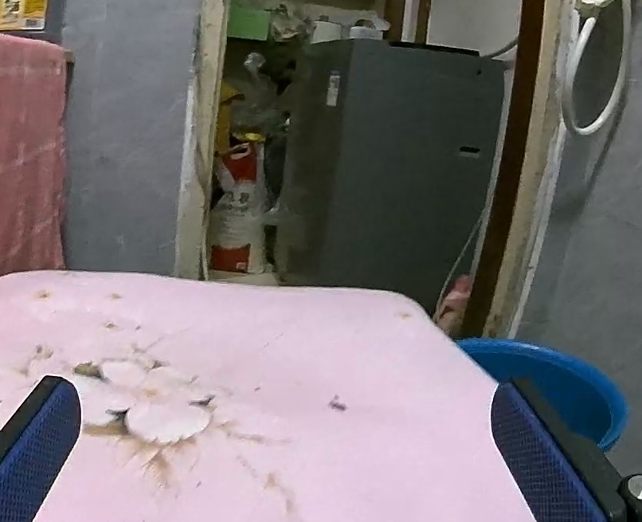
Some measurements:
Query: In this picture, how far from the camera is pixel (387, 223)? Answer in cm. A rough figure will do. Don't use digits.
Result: One hundred thirty-four centimetres
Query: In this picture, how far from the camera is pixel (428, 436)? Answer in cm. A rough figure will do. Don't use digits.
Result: Thirty centimetres
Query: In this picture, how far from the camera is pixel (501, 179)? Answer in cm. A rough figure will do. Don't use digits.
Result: One hundred ten centimetres
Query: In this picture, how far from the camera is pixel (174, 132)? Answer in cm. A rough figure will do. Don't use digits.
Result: Seventy-eight centimetres
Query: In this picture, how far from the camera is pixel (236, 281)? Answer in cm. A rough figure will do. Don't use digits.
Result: One hundred seventy-five centimetres
